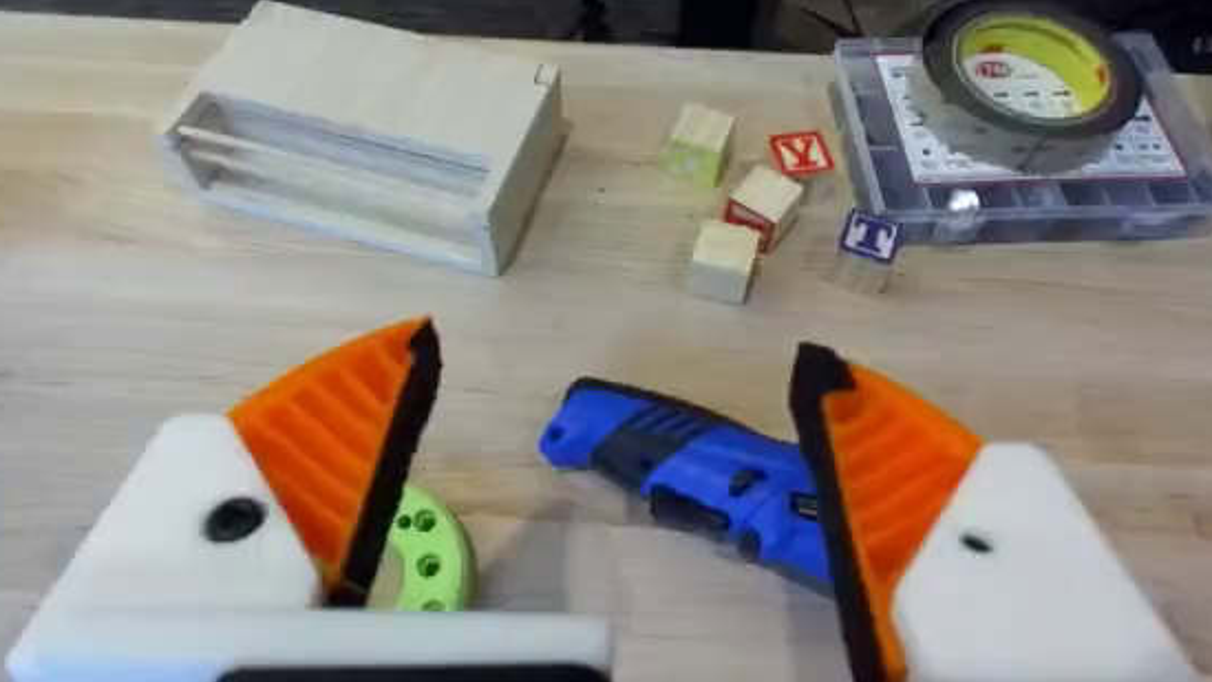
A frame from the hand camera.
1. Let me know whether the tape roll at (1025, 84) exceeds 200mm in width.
no
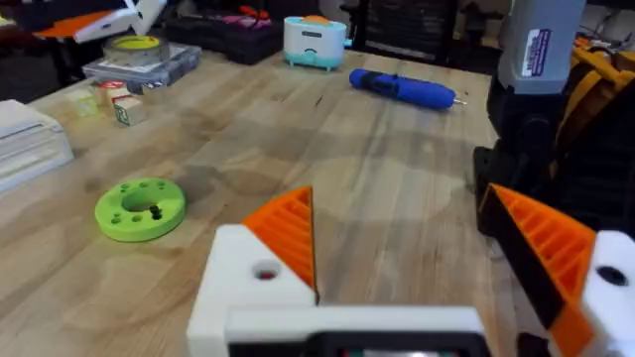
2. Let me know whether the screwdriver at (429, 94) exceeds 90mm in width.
no
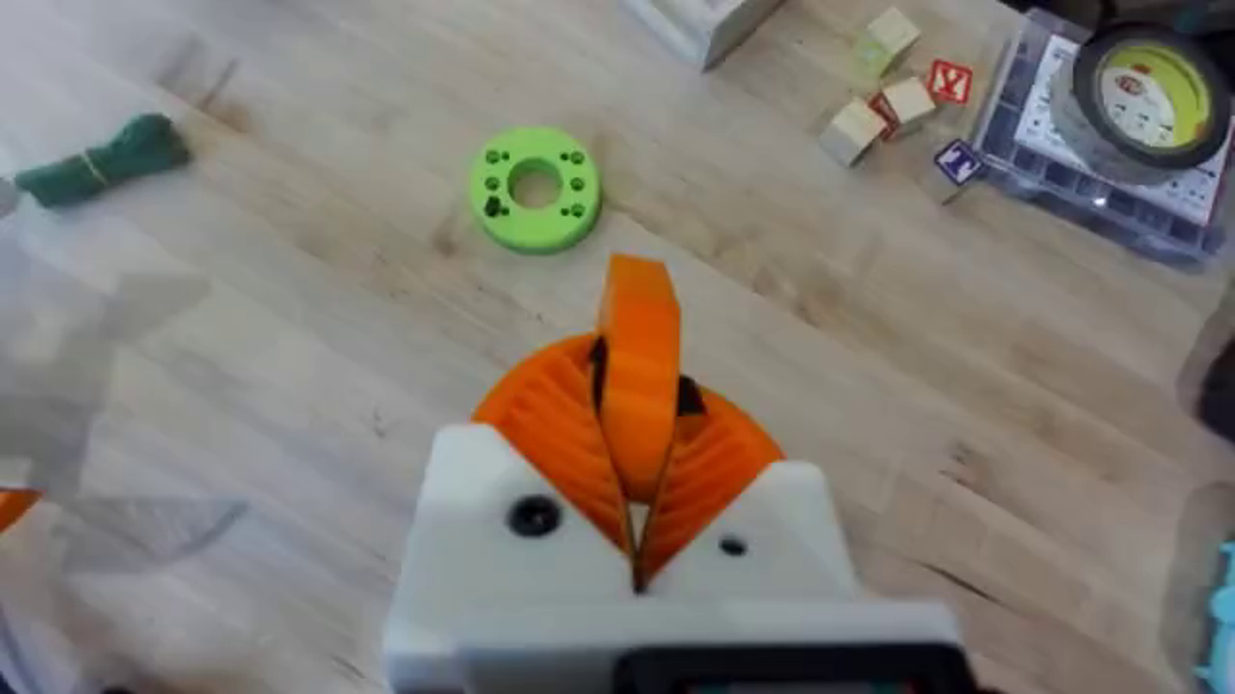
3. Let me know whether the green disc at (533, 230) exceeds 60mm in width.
yes
